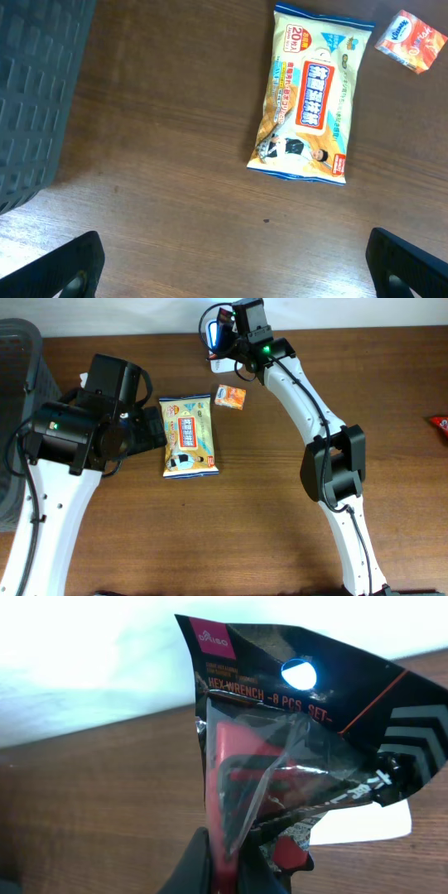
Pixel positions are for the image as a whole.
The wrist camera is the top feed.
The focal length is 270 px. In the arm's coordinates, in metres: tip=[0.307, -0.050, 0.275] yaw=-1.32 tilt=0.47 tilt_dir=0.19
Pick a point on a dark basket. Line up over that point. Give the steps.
Dark basket: pixel (22, 99)
Going straight down, the gripper lands at: (229, 175)
Gap right in the image ~ -0.203 m
Gap up in the image ~ 0.083 m
Image right, in the arm's axes = (cos(yaw), sin(yaw)) = (cos(-1.32), sin(-1.32)) = (0.248, -0.969)
Image up, in the arm's axes = (-sin(yaw), cos(yaw)) = (0.969, 0.248)
Move = gap right * image right + gap up * image up = -0.203 * (0.248, -0.969) + 0.083 * (0.969, 0.248) = (0.030, 0.217) m
Goal = tip + move = (0.307, -0.050) + (0.030, 0.217) = (0.337, 0.167) m
Length of the move = sqrt(0.030**2 + 0.217**2) = 0.219 m
Lined up before moving (within 0.02 m)? 0.219 >= 0.02, so no
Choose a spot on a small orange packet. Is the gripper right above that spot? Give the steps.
Small orange packet: pixel (411, 41)
Going straight down, the gripper lands at: (229, 175)
Gap right in the image ~ 0.241 m
Gap up in the image ~ 0.186 m
Image right, in the arm's axes = (cos(yaw), sin(yaw)) = (cos(-1.32), sin(-1.32)) = (0.248, -0.969)
Image up, in the arm's axes = (-sin(yaw), cos(yaw)) = (0.969, 0.248)
Move = gap right * image right + gap up * image up = 0.241 * (0.248, -0.969) + 0.186 * (0.969, 0.248) = (0.240, -0.187) m
Goal = tip + move = (0.307, -0.050) + (0.240, -0.187) = (0.547, -0.237) m
Length of the move = sqrt(0.240**2 + (-0.187)**2) = 0.304 m
Lined up (within 0.02 m)? 0.304 >= 0.02, so no
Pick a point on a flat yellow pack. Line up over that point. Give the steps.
Flat yellow pack: pixel (306, 108)
Going straight down, the gripper lands at: (229, 175)
Gap right in the image ~ 0.098 m
Gap up in the image ~ 0.092 m
Image right, in the arm's axes = (cos(yaw), sin(yaw)) = (cos(-1.32), sin(-1.32)) = (0.248, -0.969)
Image up, in the arm's axes = (-sin(yaw), cos(yaw)) = (0.969, 0.248)
Move = gap right * image right + gap up * image up = 0.098 * (0.248, -0.969) + 0.092 * (0.969, 0.248) = (0.113, -0.072) m
Goal = tip + move = (0.307, -0.050) + (0.113, -0.072) = (0.420, -0.122) m
Length of the move = sqrt(0.113**2 + (-0.072)**2) = 0.134 m
Lined up before moving (within 0.02 m)? 0.134 >= 0.02, so no
